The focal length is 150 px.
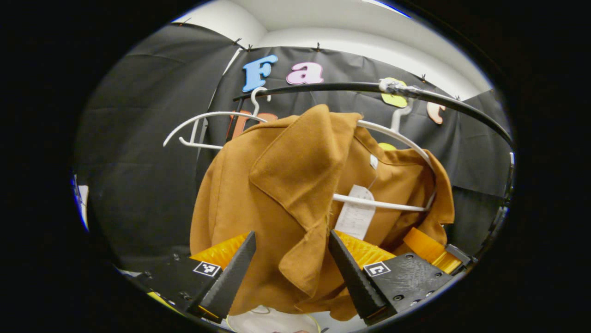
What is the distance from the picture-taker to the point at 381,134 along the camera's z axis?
645mm

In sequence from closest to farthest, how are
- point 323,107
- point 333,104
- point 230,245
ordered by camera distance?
point 230,245, point 323,107, point 333,104

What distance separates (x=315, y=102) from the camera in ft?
2.35

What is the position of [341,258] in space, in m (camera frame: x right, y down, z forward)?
(0.037, 0.080, 0.093)

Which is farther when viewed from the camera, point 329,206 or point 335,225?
point 335,225

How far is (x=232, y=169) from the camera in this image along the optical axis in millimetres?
122

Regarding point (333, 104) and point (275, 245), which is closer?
point (275, 245)

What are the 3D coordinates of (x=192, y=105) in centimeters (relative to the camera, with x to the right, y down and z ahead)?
(-64.0, -45.3, 68.3)

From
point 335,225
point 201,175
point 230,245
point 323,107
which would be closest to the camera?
point 230,245

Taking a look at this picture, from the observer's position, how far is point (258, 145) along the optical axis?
12.9cm

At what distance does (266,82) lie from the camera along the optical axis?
777 mm

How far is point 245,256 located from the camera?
3.79 inches

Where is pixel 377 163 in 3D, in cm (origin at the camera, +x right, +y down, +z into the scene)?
(10.8, -0.8, 17.0)

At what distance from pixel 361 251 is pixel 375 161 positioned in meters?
0.13

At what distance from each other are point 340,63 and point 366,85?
31.50 inches

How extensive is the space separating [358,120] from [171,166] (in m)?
0.95

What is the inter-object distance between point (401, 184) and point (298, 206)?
15.2cm

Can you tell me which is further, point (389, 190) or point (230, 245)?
point (389, 190)

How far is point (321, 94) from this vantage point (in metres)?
0.70

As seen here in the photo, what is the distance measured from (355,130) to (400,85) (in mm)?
102

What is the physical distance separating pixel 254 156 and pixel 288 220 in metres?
0.07

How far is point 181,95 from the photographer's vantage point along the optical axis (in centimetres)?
58.6

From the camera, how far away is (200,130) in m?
0.78
